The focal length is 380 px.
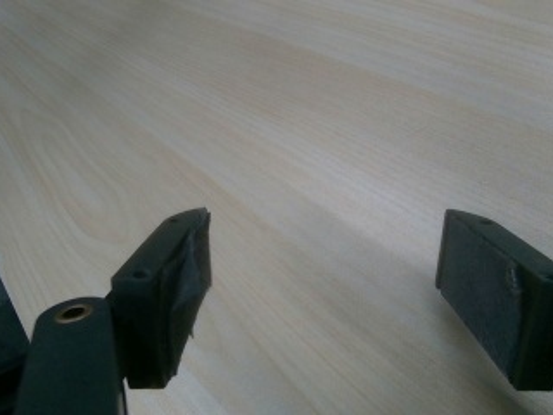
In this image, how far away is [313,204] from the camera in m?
0.148

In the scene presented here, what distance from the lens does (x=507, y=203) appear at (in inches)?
4.63

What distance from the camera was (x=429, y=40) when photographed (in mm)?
156

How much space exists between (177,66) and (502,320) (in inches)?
8.47

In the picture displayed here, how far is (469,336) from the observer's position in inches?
4.24

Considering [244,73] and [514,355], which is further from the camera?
[244,73]

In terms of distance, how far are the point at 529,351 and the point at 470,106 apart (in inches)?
3.90

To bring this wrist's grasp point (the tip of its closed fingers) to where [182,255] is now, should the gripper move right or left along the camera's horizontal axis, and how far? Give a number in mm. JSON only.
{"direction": "left", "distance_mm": 33}

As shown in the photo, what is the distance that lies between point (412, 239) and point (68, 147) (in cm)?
21.8

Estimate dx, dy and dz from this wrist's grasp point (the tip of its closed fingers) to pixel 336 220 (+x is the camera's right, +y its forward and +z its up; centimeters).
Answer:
(1.0, 2.9, 0.2)

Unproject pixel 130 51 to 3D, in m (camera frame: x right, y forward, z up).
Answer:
(-0.099, 0.258, 0.107)

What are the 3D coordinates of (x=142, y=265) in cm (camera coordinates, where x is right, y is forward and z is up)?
(-2.5, 7.1, -1.1)

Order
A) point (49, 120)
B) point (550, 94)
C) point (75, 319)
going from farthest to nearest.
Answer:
point (49, 120) > point (550, 94) > point (75, 319)

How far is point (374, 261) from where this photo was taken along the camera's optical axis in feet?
0.422

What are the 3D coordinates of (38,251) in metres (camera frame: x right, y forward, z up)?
(-0.131, 0.210, -0.024)

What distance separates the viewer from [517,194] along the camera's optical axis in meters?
0.117

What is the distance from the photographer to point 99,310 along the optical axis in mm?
67

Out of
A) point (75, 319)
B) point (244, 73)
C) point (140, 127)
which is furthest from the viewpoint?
point (140, 127)

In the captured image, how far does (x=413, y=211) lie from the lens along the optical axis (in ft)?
0.425

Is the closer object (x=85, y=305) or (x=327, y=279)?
(x=85, y=305)

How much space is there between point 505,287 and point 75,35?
13.75 inches

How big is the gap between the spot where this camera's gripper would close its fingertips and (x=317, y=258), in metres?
0.029

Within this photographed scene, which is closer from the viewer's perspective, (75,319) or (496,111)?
(75,319)

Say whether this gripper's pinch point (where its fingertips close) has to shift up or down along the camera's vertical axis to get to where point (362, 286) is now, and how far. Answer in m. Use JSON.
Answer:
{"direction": "down", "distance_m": 0.020}

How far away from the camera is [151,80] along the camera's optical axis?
0.762 ft

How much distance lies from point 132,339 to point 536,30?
0.168 m

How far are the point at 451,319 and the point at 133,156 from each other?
17.4 cm
